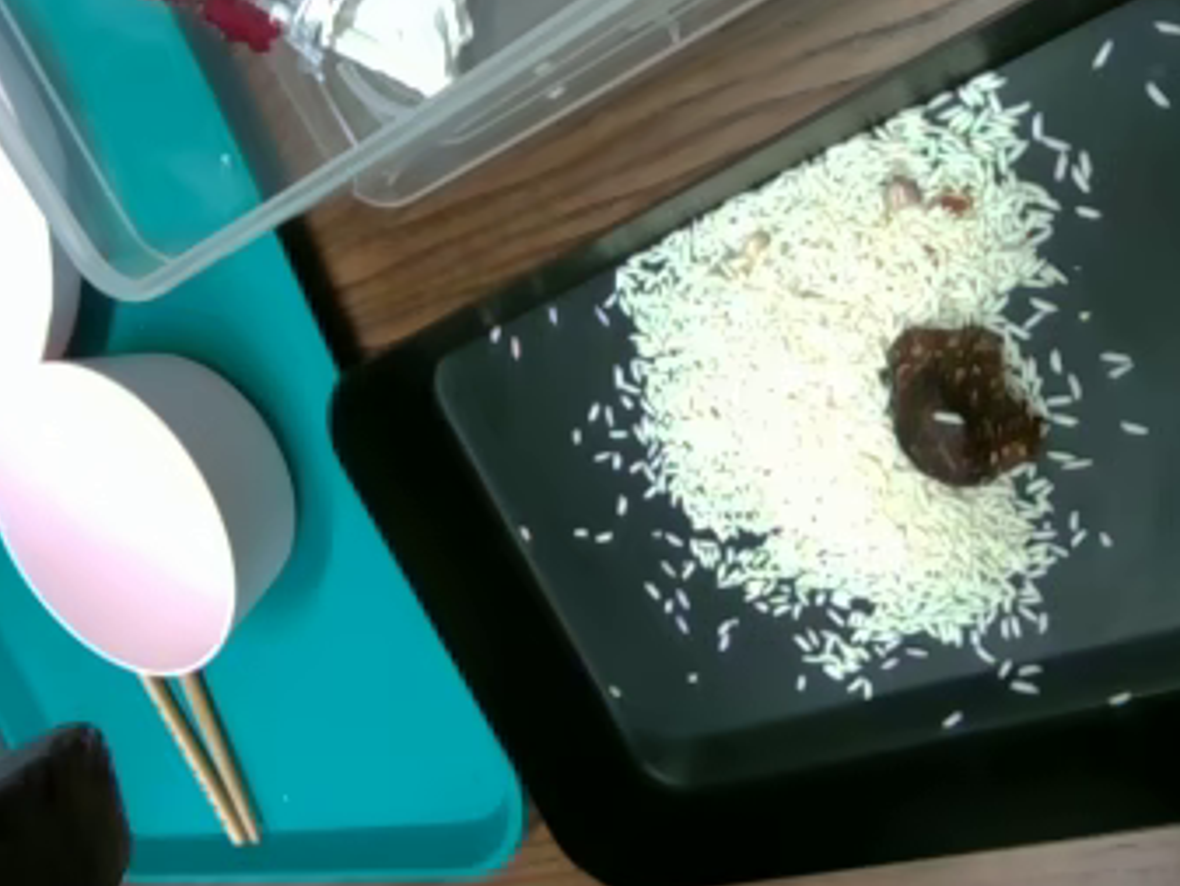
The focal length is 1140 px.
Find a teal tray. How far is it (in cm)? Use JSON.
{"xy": [376, 765], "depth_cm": 45.0}
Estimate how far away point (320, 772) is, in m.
0.467
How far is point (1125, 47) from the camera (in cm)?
25.2
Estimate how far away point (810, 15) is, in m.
0.282
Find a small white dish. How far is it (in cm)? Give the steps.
Pixel: (134, 467)
Opposite edges: (17, 378), (247, 608)
Span in the image = √((247 − 17)² + (608 − 378)²) = 325 px
Physical span ≈ 11.6 cm
Distance = focal length × physical span ÷ span in the image = 1140 × 11.6 ÷ 325 = 40.7 cm
